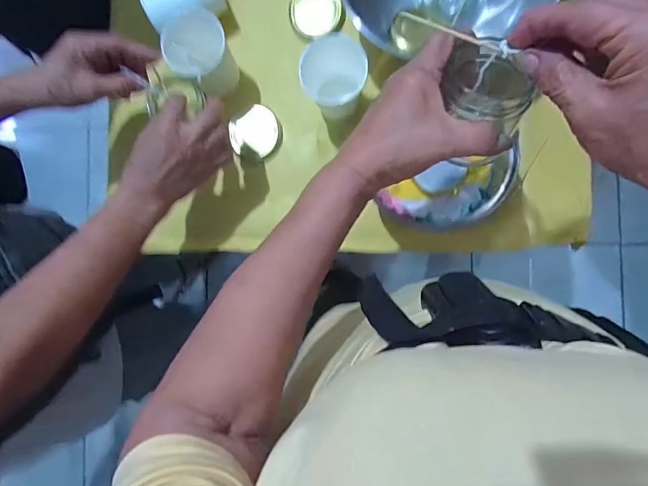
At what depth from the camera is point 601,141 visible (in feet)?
0.73

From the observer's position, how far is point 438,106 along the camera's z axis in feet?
0.96

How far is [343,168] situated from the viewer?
302mm

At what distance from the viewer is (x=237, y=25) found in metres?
0.54

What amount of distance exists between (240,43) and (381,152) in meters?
0.35

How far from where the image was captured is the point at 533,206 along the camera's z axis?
47.9cm

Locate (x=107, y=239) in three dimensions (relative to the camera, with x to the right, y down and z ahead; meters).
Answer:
(-0.198, -0.003, 0.374)

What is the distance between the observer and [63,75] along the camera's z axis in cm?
41.0

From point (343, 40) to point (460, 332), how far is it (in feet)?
1.12

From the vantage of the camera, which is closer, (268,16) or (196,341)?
(196,341)

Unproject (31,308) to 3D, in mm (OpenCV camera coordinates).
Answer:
(-228, 51, 319)

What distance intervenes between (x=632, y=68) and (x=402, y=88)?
0.451ft

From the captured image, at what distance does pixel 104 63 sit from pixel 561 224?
1.748 feet

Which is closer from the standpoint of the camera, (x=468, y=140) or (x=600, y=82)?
(x=600, y=82)

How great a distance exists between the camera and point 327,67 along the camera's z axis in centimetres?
44.4

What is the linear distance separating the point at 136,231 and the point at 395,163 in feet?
0.85

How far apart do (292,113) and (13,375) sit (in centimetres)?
39.5

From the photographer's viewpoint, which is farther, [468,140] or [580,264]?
[580,264]

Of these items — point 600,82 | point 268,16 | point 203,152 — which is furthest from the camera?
point 268,16

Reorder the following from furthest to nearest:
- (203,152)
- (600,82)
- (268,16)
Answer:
(268,16), (203,152), (600,82)

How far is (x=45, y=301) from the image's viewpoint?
1.077 feet

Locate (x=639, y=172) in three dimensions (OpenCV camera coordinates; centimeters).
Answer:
(16.8, -3.8, 21.7)

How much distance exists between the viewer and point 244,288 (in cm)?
28.1
